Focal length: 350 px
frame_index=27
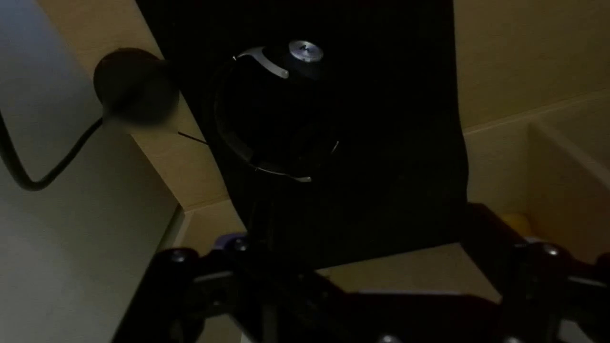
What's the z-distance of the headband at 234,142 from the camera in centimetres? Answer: 56.6 centimetres
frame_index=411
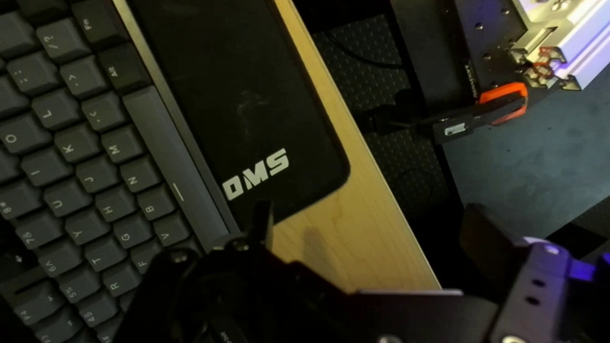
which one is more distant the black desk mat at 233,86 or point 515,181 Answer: point 515,181
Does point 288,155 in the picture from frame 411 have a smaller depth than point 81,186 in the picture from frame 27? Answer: yes
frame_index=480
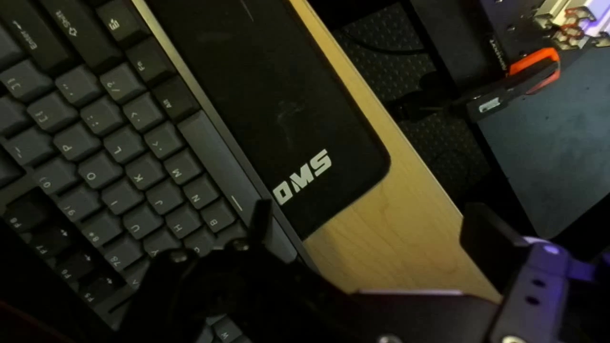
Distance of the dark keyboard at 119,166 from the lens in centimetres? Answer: 20.1 centimetres
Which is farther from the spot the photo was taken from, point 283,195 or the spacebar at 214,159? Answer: point 283,195
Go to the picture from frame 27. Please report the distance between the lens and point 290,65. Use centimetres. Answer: 41.7 centimetres
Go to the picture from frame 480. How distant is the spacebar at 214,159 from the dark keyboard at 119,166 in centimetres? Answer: 5.2 centimetres
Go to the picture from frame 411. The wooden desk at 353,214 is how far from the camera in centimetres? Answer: 27.1 centimetres
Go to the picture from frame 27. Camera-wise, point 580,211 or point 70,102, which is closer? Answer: point 580,211
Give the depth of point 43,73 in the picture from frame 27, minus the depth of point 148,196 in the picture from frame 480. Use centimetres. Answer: 58.7 centimetres
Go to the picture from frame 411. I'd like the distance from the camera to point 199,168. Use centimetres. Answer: 21.1 centimetres
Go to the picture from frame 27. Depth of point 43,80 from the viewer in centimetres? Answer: 79.1 centimetres
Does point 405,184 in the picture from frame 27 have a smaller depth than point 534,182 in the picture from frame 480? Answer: no
